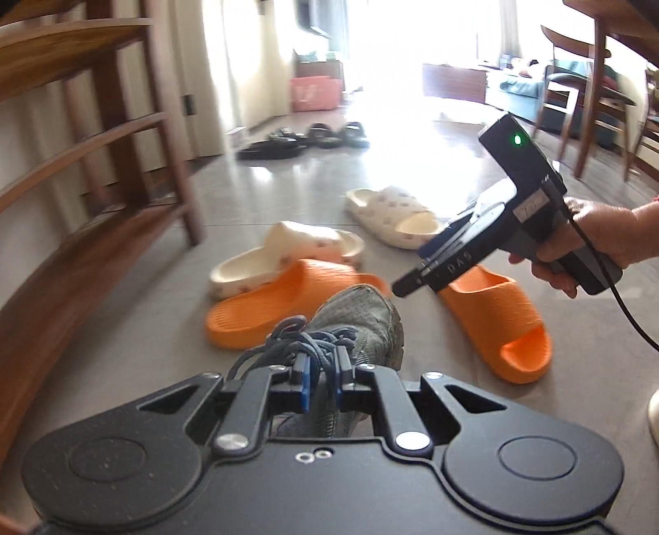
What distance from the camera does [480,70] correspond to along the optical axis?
1.76m

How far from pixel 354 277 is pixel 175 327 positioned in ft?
0.88

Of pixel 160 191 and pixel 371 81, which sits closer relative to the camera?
pixel 160 191

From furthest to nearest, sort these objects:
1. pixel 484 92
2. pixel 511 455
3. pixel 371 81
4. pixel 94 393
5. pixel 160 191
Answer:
pixel 371 81, pixel 484 92, pixel 160 191, pixel 94 393, pixel 511 455

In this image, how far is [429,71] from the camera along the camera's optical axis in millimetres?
1891

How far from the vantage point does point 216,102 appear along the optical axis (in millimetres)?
1063

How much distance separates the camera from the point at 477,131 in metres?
1.41

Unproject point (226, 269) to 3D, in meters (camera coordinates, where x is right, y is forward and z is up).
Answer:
(-0.156, 0.459, 0.019)

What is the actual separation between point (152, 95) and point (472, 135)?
57.98 inches

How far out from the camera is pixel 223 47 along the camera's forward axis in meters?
1.03

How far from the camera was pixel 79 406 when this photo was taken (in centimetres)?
29.2

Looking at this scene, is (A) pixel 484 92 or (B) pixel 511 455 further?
(A) pixel 484 92

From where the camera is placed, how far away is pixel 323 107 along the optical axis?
200.7 centimetres

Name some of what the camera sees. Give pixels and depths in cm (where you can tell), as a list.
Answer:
- grey sneaker [358, 325]
- floor [157, 329]: 40.7 cm

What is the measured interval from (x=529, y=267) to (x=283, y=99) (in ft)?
6.77

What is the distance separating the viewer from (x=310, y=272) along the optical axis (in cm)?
37.1

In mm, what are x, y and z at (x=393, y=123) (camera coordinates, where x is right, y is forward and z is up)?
(371, 1517, 880)

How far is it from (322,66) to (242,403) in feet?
8.47
